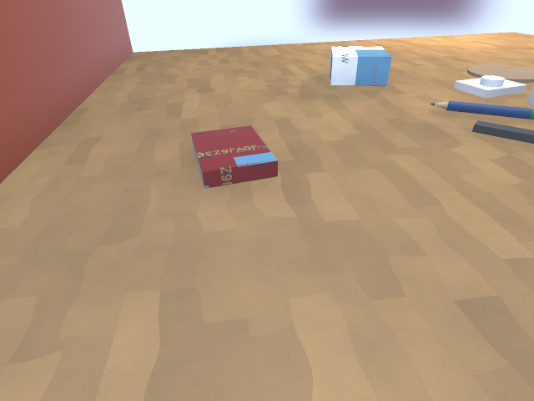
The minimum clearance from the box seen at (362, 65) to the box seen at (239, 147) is 21.4 centimeters.
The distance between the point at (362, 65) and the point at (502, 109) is 17.8 centimeters.
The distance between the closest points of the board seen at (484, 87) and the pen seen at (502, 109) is 6.0 centimeters.
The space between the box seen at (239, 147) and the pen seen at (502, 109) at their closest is 20.8 centimeters.
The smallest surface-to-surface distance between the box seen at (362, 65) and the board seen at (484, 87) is 8.3 centimeters.
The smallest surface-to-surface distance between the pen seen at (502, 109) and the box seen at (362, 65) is 10.1 centimeters.
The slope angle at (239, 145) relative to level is 0 deg.
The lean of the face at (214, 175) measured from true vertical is 0 deg.
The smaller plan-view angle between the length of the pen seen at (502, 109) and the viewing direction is 62 deg.
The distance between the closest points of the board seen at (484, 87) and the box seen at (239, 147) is 29.4 centimeters.
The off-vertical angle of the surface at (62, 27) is 0 deg.
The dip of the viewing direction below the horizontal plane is 32 deg.
